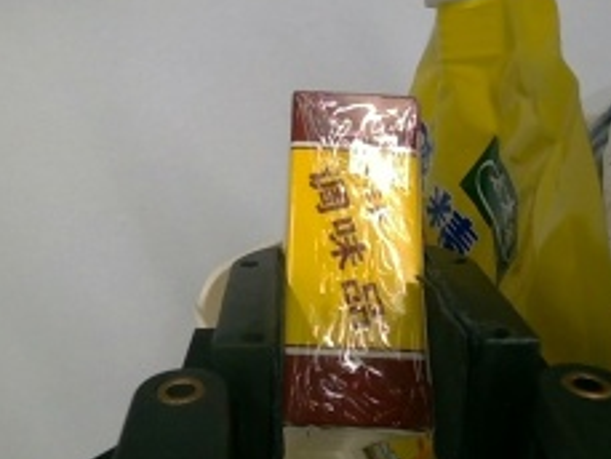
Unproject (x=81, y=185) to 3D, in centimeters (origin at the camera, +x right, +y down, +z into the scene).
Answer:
(-12.1, -2.4, 31.2)

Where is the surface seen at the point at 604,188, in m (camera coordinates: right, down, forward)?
(0.120, -0.016, 0.235)

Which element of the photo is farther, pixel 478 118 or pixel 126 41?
pixel 126 41

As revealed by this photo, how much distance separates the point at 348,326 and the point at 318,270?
11 millimetres

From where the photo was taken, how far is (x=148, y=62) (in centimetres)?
34.2

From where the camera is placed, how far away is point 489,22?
0.436 feet

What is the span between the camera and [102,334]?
0.940 ft

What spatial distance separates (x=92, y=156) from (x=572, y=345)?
0.910 ft

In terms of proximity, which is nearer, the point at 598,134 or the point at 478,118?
the point at 478,118

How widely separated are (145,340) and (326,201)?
21.1 centimetres

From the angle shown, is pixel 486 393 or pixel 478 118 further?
pixel 478 118

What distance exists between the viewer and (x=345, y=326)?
9.5cm

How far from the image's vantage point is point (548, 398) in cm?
6.7

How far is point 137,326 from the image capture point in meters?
0.290

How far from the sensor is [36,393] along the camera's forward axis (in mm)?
273

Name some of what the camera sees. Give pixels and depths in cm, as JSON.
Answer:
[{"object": "yellow box", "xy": [353, 260], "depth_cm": 9.9}, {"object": "yellow pouch", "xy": [521, 185], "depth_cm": 12.6}]

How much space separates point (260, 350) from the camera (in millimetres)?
73

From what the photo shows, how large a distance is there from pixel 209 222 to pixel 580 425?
26.5 cm
